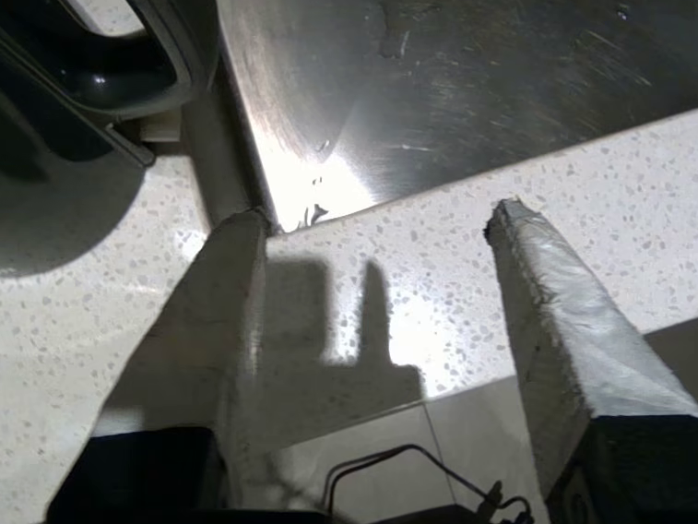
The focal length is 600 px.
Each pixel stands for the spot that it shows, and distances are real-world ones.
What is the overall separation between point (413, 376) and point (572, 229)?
4.40 inches

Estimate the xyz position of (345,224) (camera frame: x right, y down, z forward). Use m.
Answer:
(-0.002, -0.019, 0.307)

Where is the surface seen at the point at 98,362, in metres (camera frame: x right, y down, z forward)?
(-0.124, 0.050, 0.291)

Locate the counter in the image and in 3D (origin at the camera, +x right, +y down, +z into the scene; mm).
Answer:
(564,186), at (112, -39, 316)

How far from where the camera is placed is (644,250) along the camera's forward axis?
312 mm

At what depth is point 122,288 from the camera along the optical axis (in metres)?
0.298

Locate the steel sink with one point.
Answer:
(472, 56)

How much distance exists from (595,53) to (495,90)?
99mm

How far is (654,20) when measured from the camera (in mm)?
554

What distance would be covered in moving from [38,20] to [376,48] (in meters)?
0.389

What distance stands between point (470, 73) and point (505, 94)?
3.7 cm

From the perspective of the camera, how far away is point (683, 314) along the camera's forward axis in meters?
0.308

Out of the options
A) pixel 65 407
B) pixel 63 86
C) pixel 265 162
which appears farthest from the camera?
pixel 265 162

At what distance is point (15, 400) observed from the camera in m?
0.287

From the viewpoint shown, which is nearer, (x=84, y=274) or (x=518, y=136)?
(x=84, y=274)

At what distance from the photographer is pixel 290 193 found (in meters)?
0.524

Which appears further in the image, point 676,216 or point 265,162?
point 265,162

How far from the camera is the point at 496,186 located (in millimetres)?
314

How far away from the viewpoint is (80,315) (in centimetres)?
29.5
